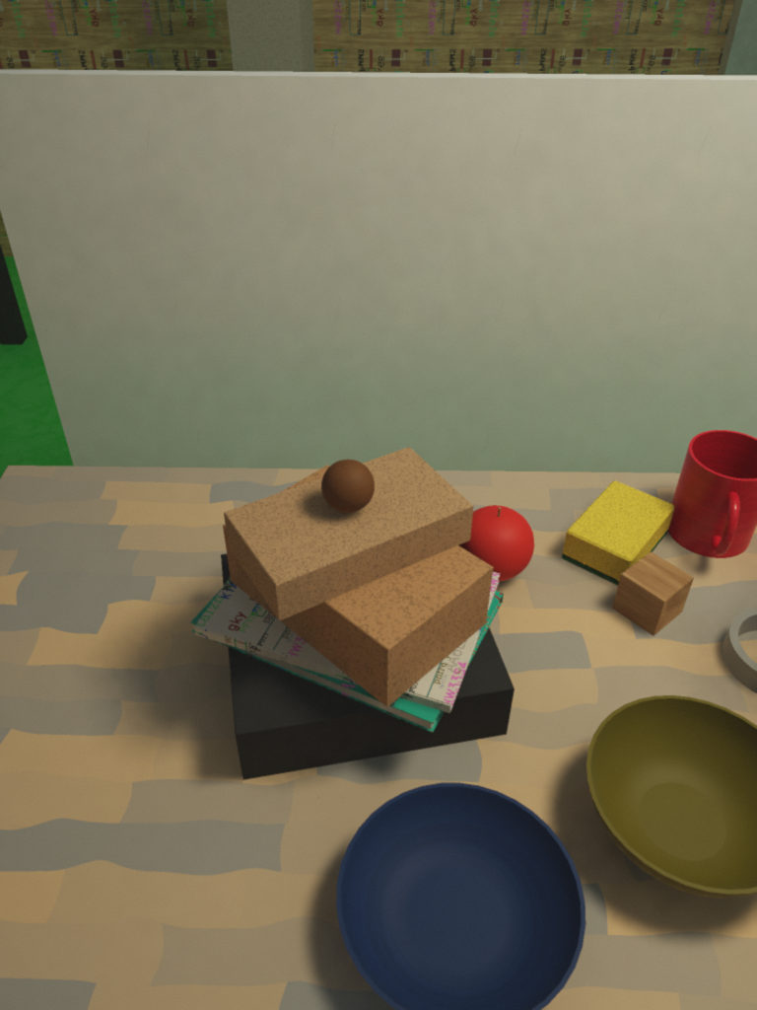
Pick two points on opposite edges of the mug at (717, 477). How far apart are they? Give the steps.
Real size ≈ 13.1 cm
Endpoints: (709, 556), (723, 430)
Apparent size = √((723 − 709)² + (556 − 430)²) = 127 px
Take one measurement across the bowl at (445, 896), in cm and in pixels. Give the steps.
Real size ≈ 16.3 cm
Endpoints: (336, 896), (583, 896)
Apparent size = 583 − 336 = 247 px
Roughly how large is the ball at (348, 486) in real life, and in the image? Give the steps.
Real size ≈ 3.8 cm
Endpoints: (321, 486), (374, 486)
Apparent size = 374 − 321 = 53 px
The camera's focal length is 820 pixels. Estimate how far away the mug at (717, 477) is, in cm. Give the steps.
Distance from the camera = focal length × real size ÷ apparent size = 820 × 13.1 ÷ 127 = 84.6 cm
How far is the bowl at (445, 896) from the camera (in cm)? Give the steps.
Distance from the camera = focal length × real size ÷ apparent size = 820 × 16.3 ÷ 247 = 54.1 cm
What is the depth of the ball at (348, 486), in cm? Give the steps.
Distance from the camera = focal length × real size ÷ apparent size = 820 × 3.8 ÷ 53 = 58.8 cm
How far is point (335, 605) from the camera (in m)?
0.598
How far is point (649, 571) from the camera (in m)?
0.771
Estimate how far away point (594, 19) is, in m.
2.941
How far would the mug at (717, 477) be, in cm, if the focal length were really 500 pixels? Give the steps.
Distance from the camera = focal length × real size ÷ apparent size = 500 × 13.1 ÷ 127 = 51.6 cm
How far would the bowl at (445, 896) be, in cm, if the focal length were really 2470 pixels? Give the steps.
Distance from the camera = focal length × real size ÷ apparent size = 2470 × 16.3 ÷ 247 = 163.0 cm
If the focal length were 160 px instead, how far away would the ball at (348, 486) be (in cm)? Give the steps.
Distance from the camera = focal length × real size ÷ apparent size = 160 × 3.8 ÷ 53 = 11.5 cm
